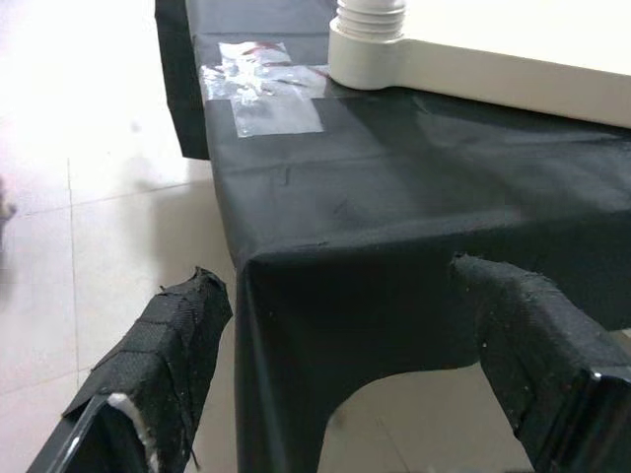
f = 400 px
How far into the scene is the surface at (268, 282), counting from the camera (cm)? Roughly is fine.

18 centimetres

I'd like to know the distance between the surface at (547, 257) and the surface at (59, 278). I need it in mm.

973 millimetres

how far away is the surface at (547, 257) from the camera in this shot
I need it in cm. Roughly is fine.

22 centimetres

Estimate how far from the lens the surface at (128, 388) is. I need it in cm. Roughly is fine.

6 centimetres

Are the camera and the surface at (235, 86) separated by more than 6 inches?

Yep

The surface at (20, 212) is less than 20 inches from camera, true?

Nope

